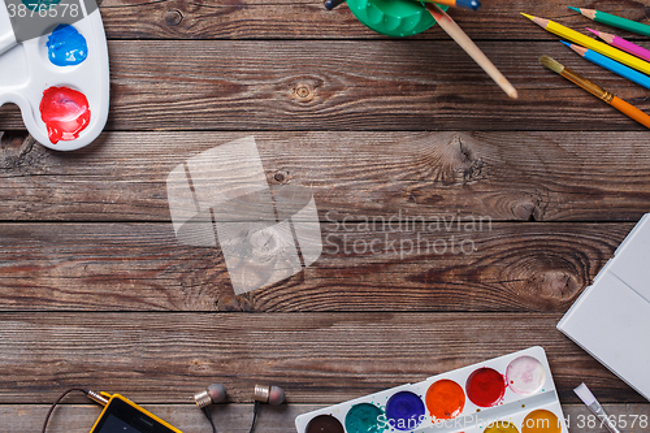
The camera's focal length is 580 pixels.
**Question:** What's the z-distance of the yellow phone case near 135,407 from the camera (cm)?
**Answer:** ~39.0 cm

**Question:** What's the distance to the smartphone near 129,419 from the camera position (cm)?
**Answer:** ~38.7 cm

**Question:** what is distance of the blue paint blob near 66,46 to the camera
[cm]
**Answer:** ~39.6 cm

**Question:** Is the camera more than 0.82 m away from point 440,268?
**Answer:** no

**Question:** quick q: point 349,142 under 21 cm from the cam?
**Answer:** no

